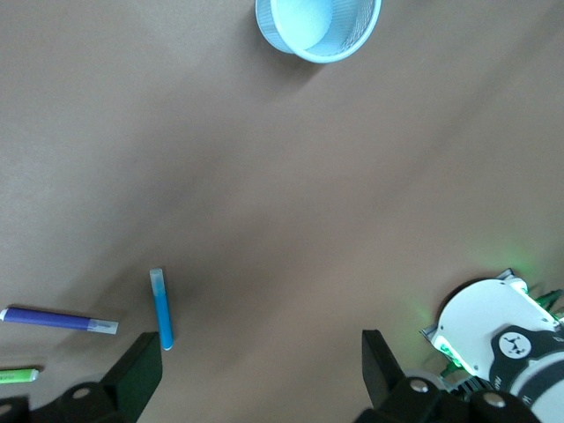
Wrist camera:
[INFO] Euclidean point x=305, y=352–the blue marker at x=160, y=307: 0.248 meters
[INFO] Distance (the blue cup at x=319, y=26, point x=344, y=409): 0.650 meters
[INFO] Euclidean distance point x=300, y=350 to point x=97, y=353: 0.303 meters
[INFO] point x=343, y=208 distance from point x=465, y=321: 0.290 meters
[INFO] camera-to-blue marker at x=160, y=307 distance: 0.452 meters
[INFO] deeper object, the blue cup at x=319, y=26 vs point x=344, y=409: point x=344, y=409
